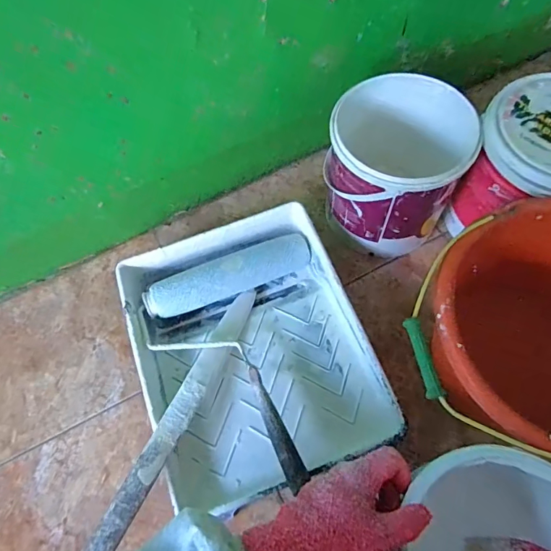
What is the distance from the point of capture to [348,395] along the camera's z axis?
21.60 inches

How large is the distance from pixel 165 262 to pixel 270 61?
30.8 cm

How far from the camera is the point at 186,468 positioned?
0.519 metres

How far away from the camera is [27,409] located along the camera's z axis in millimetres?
599

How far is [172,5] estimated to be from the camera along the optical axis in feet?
1.462

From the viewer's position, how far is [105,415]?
590 millimetres

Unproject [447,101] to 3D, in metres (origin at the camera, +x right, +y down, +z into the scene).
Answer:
(0.216, -0.219, 0.546)

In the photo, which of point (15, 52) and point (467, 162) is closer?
point (15, 52)

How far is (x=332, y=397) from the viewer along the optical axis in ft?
1.811

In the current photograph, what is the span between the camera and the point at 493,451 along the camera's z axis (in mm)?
375

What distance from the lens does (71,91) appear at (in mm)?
466

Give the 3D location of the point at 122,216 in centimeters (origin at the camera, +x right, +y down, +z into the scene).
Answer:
(-23.1, -8.9, 65.4)

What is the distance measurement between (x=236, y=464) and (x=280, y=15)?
1.768 feet

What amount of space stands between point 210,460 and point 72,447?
0.196 m

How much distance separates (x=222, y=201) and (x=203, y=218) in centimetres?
4.5

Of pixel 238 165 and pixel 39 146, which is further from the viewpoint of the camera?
pixel 238 165

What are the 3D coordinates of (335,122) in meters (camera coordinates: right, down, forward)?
(0.076, -0.195, 0.552)

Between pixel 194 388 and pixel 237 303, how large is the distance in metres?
0.142

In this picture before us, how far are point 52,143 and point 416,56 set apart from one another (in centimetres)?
54.6

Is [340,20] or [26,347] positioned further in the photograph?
[26,347]

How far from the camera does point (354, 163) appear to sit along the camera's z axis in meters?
0.531

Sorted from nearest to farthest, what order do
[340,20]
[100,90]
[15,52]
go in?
[15,52] → [100,90] → [340,20]

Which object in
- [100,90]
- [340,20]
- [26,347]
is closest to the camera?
[100,90]
